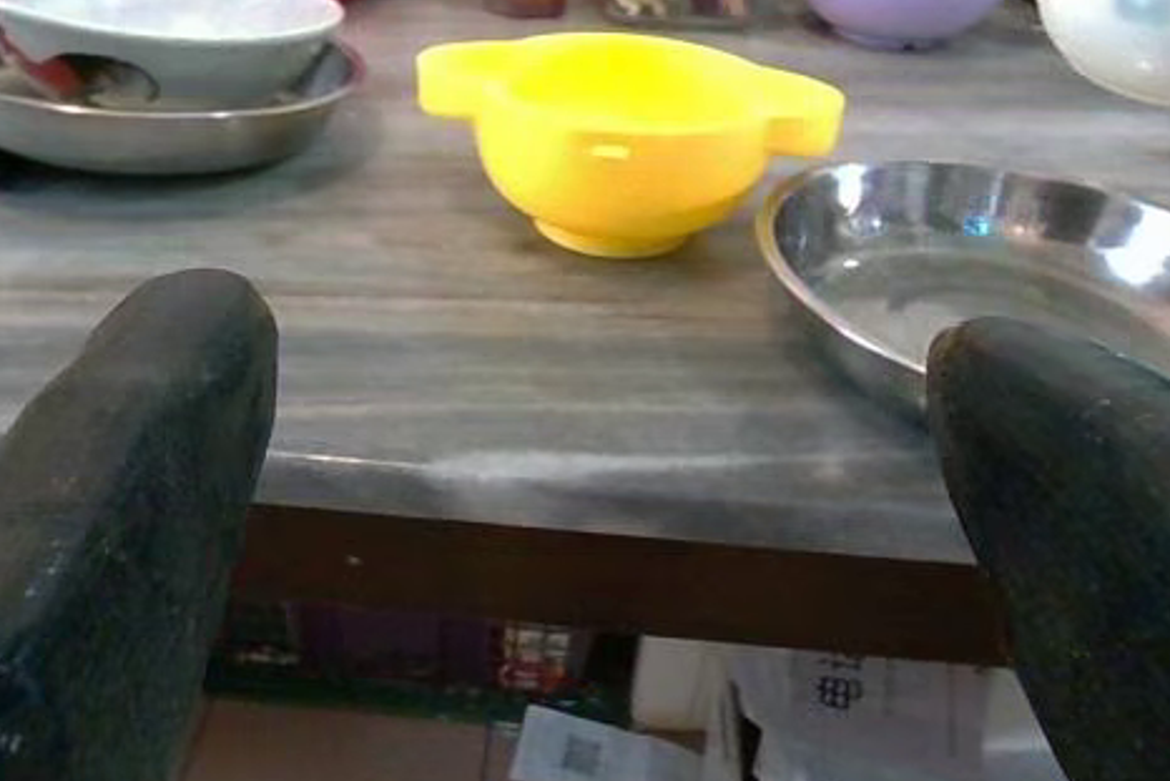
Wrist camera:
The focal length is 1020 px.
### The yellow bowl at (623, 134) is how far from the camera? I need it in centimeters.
31.6 cm

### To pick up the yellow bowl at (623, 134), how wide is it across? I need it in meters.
0.122 m

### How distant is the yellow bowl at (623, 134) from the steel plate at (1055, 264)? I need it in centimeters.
15.9 cm

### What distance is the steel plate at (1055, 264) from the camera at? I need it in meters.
0.347 m

